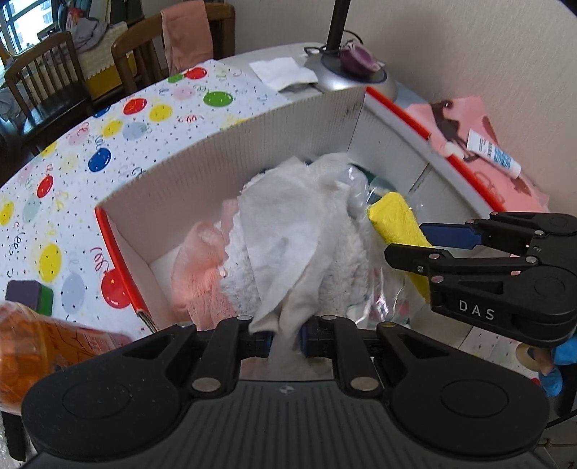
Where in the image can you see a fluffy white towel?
[343,260]

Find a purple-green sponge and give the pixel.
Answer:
(29,296)

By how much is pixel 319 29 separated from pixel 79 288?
72.4 cm

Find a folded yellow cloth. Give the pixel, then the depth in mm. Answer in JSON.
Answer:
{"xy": [393, 220], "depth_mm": 183}

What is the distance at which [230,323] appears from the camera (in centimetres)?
9.3

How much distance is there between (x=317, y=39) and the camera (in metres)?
0.551

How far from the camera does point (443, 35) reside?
333 millimetres

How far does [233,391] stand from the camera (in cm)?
5.5

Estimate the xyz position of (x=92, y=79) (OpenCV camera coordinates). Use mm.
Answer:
(-1119, -929, 1053)

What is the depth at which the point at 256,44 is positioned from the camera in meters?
0.712

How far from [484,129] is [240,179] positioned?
0.450 metres

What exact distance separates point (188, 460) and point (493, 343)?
32.5 cm

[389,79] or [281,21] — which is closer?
[389,79]

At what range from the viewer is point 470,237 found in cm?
16.1

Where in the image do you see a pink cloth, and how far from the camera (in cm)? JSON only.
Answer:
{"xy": [198, 267], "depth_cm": 16.6}

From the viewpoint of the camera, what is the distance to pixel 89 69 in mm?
985

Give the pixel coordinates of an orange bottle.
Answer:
(43,346)

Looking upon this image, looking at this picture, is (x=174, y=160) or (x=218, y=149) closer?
(x=174, y=160)

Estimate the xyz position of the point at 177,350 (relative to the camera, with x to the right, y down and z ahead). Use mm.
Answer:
(-32, 32, 70)

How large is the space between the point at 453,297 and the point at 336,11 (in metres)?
0.450

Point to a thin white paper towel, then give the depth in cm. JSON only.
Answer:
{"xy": [285, 231], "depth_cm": 13.7}

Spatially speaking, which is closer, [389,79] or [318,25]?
[389,79]

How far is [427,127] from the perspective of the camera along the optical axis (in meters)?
0.345
